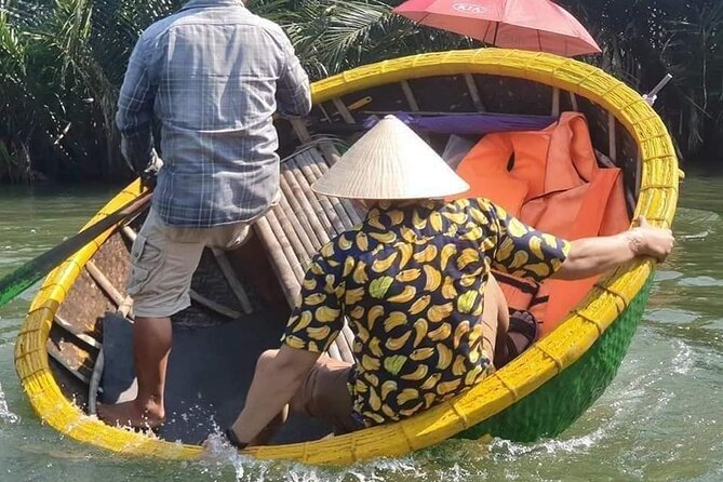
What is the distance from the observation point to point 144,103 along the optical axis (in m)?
3.65

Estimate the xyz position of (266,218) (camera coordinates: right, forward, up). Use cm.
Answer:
(-40, 464, 9)

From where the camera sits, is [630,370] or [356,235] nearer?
[356,235]

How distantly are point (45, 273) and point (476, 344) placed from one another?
1.57 m

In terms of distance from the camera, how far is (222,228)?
372 cm

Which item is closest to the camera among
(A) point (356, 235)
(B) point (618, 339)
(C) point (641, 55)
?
(A) point (356, 235)

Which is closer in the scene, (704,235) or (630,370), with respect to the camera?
(630,370)

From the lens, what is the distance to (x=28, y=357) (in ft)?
12.6

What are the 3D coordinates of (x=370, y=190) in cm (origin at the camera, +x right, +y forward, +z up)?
(2, 295, 14)

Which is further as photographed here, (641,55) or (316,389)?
(641,55)

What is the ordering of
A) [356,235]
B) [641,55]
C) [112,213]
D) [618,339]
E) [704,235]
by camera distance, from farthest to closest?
1. [641,55]
2. [704,235]
3. [112,213]
4. [618,339]
5. [356,235]

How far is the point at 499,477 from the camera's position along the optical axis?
3.31 m

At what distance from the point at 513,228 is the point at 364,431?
73 cm

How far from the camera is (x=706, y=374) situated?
461cm

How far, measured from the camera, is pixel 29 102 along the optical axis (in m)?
14.0

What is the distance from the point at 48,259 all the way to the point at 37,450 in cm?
65

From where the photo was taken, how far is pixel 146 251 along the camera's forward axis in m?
3.75

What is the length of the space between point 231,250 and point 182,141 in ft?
4.25

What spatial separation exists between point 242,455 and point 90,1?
35.4 feet

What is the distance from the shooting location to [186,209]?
142 inches

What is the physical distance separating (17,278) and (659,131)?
2.48 m

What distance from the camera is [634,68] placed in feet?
46.3

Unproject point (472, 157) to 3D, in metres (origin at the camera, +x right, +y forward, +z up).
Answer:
(0.53, 5.17, 0.40)
